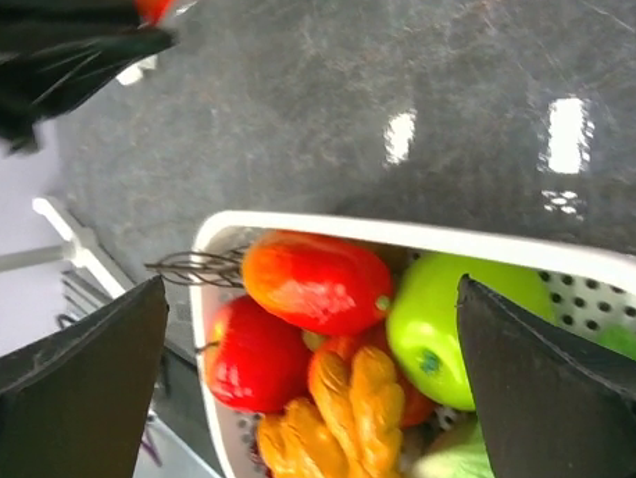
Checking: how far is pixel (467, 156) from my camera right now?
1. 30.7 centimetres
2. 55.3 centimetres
1

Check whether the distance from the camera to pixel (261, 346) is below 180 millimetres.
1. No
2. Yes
1

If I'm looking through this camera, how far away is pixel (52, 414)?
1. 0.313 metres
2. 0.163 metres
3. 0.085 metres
3

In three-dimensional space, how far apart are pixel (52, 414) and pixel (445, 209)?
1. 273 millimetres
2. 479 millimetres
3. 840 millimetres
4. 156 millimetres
1

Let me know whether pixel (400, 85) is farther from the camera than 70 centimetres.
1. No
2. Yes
1

